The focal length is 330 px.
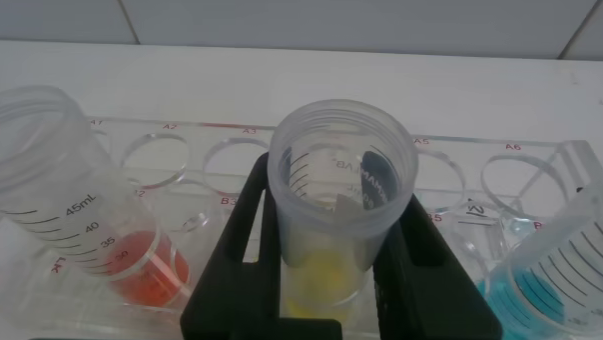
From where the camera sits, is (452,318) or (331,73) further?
(331,73)

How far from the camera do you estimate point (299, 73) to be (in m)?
0.29

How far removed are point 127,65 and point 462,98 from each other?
293 mm

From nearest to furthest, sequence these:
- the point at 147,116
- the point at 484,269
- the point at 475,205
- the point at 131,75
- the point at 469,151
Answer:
the point at 484,269, the point at 475,205, the point at 469,151, the point at 147,116, the point at 131,75

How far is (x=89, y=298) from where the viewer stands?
0.16 m

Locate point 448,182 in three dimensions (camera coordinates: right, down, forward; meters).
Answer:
(0.094, 0.008, 0.207)

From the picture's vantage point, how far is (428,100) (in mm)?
262

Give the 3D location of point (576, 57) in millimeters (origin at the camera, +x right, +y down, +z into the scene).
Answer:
(243, -99, 290)

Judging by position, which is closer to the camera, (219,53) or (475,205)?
(475,205)

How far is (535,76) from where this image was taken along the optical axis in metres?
0.28

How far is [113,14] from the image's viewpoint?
29.4 centimetres

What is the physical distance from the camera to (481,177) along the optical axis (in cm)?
21.3

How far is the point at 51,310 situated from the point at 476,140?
0.28m

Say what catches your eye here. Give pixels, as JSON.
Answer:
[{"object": "clear rack", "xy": [169, 152]}]

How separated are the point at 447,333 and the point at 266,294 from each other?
0.123ft

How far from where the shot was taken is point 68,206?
0.08 m

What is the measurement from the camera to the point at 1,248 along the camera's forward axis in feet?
0.60

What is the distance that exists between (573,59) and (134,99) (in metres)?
0.38
